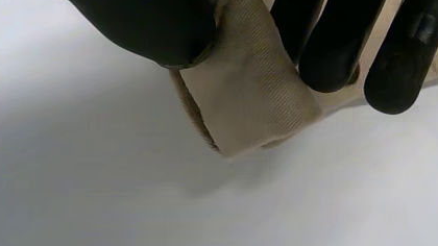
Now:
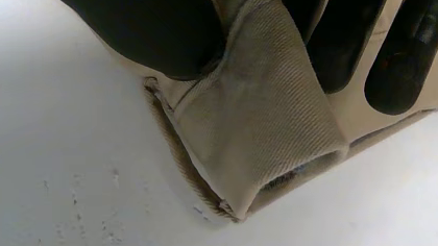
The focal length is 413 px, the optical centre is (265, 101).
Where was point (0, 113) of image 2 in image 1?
out of view
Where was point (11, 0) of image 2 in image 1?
out of view
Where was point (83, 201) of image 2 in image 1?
out of view
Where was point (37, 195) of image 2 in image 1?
out of view
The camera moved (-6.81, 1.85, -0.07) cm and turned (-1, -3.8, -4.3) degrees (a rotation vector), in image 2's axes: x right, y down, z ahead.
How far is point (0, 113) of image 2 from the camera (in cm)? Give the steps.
Same point in image 1: out of view, so can't triangulate
Estimated depth: about 12.5 cm
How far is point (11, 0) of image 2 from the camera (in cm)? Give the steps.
Same point in image 1: out of view, so can't triangulate
Estimated depth: about 13.3 cm
